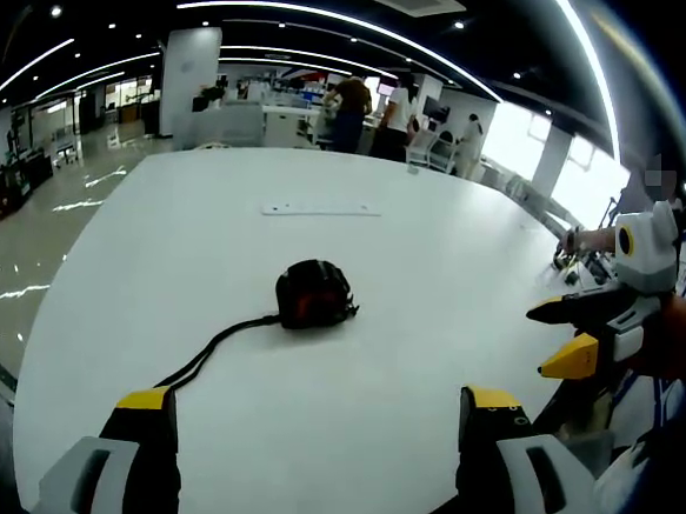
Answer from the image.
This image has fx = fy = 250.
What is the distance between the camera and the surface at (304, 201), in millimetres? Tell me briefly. Along the camera's viewing axis, the surface at (304, 201) is 600 millimetres out.
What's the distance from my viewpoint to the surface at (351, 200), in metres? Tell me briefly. Seen from the camera, the surface at (351, 200) lies at a depth of 0.670 metres.
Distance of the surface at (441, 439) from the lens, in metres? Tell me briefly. Relative to the camera, the surface at (441, 439) sits at a depth of 0.218 metres.
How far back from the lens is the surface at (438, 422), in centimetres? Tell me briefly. The range from the camera to the surface at (438, 422) is 23.6 centimetres.
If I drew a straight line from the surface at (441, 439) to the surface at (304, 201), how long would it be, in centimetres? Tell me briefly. Measured in 3D, the distance from the surface at (441, 439) to the surface at (304, 201) is 55.8 centimetres.
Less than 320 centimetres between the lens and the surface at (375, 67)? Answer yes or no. no
